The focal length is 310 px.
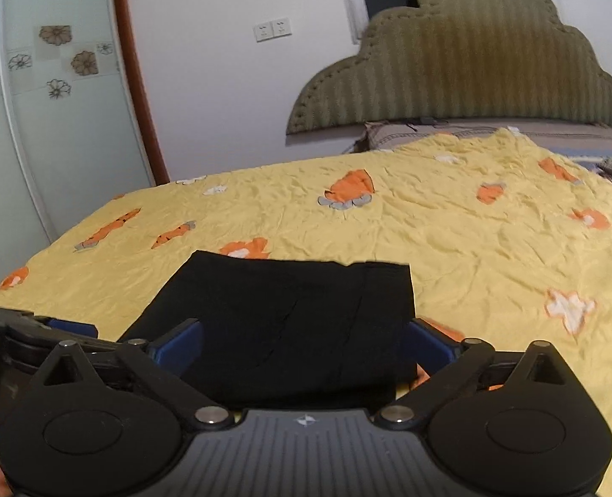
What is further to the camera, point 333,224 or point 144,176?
point 144,176

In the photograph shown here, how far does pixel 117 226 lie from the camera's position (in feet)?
2.201

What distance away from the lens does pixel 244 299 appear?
318 mm

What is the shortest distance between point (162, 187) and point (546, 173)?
1.056 metres

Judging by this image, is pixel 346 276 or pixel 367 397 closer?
pixel 367 397

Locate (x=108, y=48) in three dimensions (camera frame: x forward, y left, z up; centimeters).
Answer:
(116.2, 103.1, 104.9)

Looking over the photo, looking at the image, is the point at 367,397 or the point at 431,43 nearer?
the point at 367,397

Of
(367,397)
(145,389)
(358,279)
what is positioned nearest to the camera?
(145,389)

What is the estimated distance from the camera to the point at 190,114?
4.884 ft

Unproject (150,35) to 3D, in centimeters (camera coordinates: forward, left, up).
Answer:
(127.6, 84.6, 115.9)

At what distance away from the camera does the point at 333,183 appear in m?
0.635

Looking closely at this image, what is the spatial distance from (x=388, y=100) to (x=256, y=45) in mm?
687

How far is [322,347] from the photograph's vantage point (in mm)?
241

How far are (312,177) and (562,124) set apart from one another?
1.472 metres

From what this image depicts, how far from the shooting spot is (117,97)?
1.292 meters

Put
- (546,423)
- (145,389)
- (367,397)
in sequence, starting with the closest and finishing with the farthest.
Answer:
(546,423) < (145,389) < (367,397)

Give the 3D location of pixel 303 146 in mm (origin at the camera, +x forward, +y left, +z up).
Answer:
(1502, 13, 502)

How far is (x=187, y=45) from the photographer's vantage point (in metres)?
1.303

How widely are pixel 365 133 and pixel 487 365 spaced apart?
4.544 feet

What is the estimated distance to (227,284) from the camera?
348 millimetres

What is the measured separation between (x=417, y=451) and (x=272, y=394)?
181 millimetres

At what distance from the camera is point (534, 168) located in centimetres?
57.7

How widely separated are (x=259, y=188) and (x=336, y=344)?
522 millimetres
